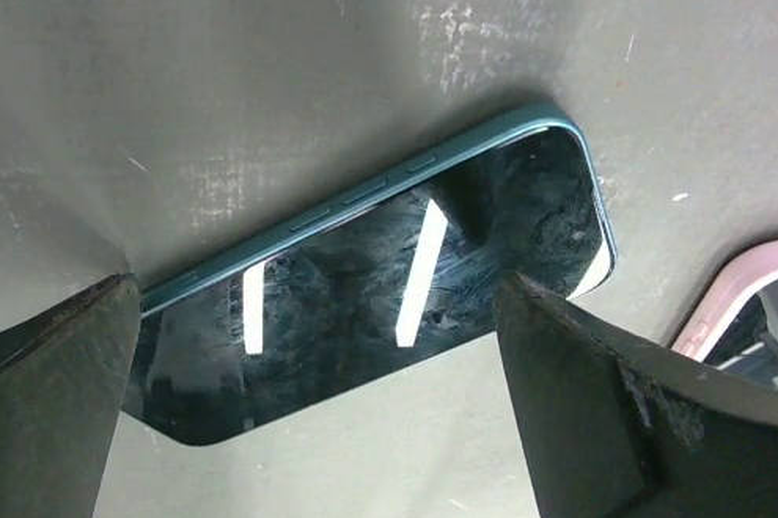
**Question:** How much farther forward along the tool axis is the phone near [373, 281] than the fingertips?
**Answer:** 8 millimeters.

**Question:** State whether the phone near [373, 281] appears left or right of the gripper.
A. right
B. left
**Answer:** A

